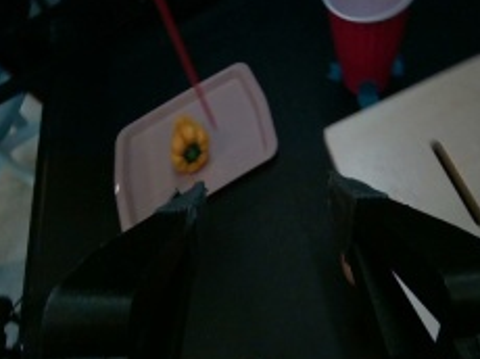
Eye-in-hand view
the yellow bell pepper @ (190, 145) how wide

Roughly 4 centimeters.

